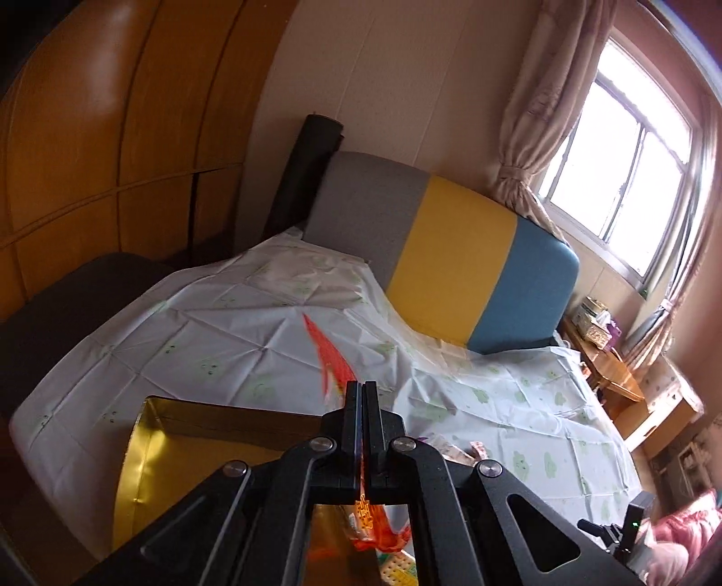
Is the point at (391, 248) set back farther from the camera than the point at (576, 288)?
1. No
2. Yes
1
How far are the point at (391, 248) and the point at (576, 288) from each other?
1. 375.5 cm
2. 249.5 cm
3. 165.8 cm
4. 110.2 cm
4
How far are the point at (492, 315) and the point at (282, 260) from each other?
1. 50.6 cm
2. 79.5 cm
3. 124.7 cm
2
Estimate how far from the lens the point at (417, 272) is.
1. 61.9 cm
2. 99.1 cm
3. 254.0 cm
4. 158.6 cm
2
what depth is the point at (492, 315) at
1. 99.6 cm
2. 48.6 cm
1
